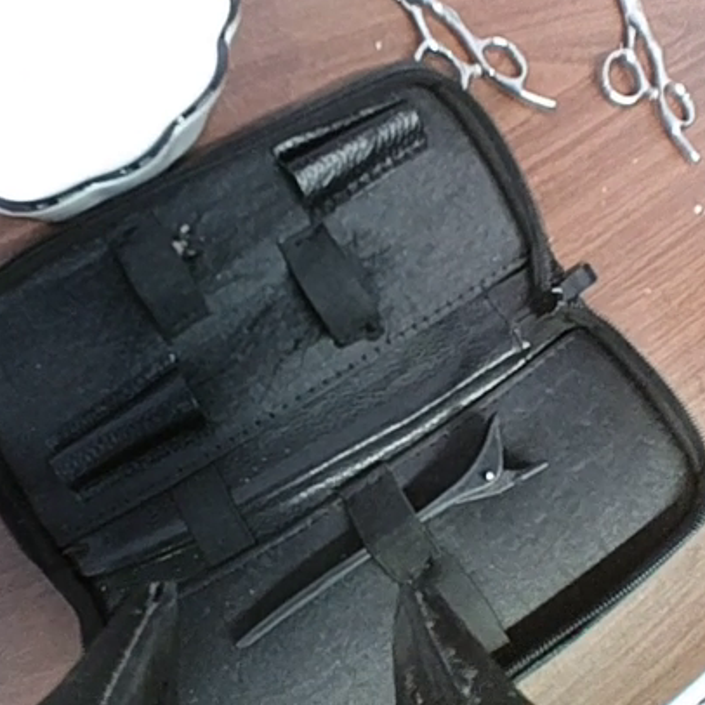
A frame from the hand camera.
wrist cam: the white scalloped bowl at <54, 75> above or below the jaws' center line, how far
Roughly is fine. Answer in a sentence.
Nudge it 3 in up.
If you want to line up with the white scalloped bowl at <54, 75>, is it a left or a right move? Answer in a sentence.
Pretty sure it's left.
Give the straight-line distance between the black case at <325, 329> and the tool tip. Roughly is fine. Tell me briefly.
My estimate: 4 in.
